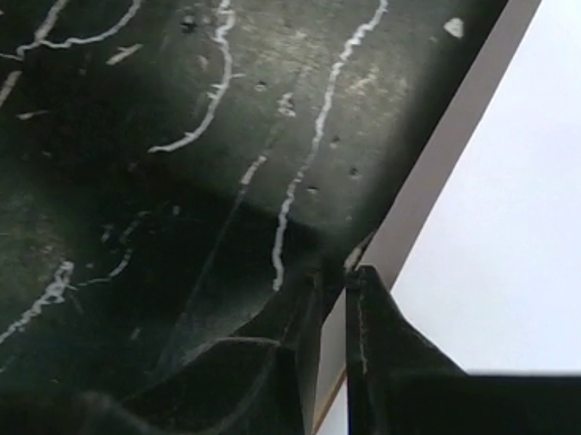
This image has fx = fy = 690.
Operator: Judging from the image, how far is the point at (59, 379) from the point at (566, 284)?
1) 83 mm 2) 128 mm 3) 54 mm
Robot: 2
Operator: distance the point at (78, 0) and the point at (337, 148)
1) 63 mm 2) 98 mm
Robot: 1
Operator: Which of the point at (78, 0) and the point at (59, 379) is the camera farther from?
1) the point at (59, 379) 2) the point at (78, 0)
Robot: 1
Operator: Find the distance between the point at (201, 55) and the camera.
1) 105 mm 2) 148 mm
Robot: 2
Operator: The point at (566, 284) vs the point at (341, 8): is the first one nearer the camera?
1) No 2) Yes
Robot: 1
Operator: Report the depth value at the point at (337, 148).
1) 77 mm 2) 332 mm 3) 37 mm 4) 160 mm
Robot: 4
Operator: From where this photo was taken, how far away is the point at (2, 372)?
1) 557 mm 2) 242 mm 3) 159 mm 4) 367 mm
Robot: 3
